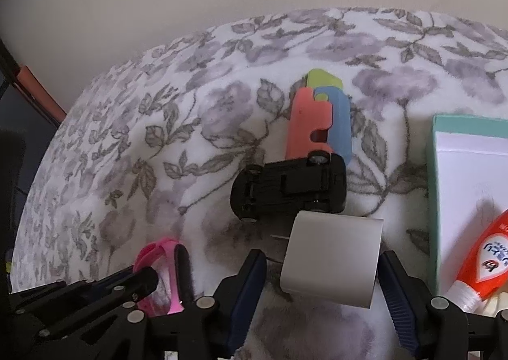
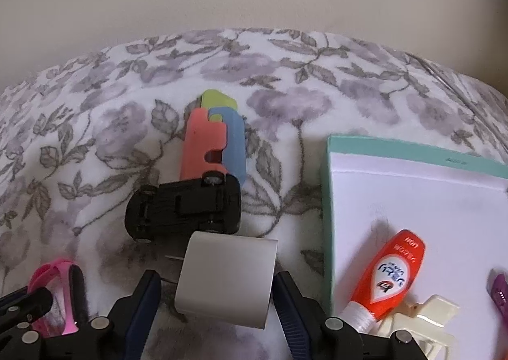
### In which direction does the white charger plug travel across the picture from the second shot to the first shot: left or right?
right

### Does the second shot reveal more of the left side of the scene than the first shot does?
no

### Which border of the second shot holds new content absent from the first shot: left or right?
right

